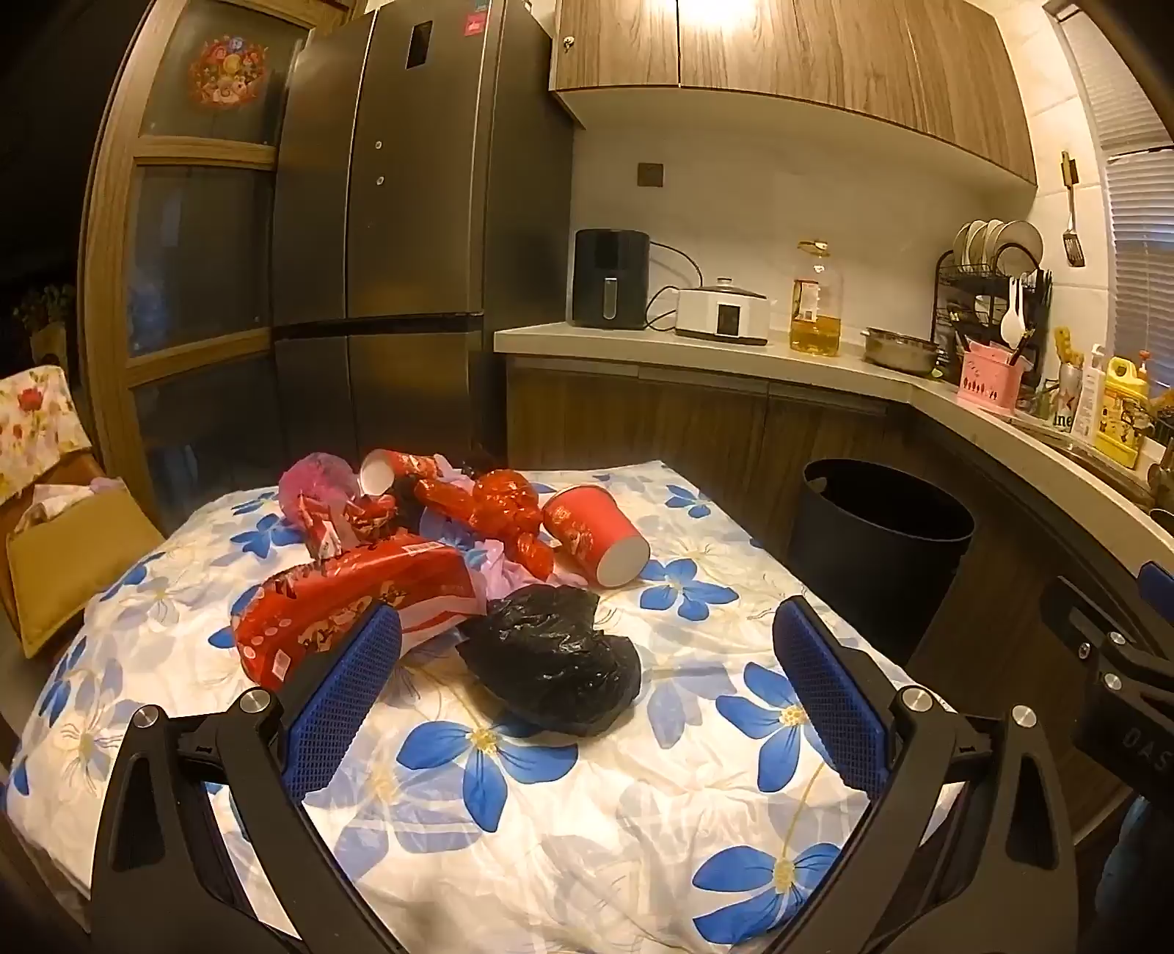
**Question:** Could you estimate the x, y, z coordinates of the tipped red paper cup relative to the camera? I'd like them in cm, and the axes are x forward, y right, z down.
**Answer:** 36.7, 0.9, 4.5

